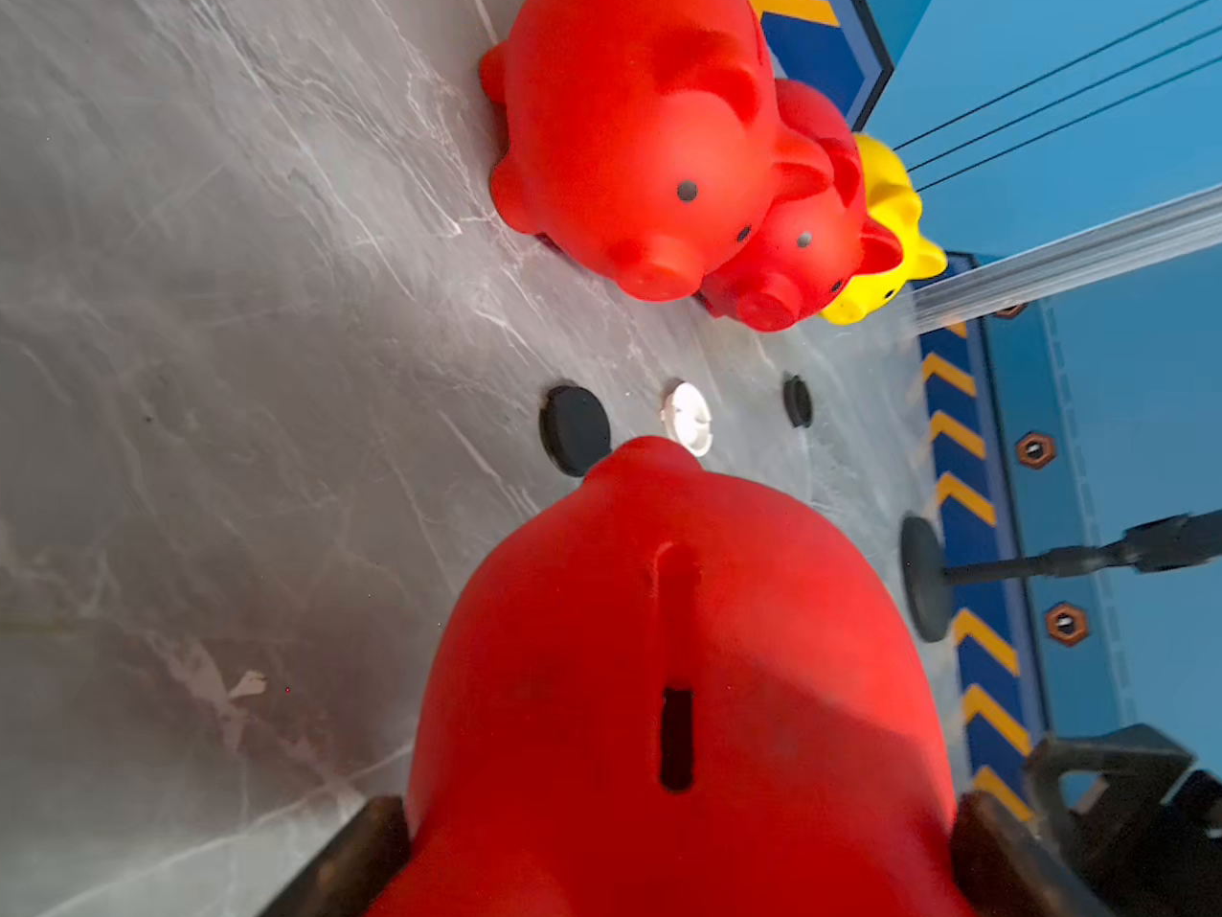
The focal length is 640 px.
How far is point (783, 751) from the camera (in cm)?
8.5
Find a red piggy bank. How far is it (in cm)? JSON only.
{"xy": [651, 158], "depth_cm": 20.9}
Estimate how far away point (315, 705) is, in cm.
16.7
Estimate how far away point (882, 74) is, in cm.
60.6
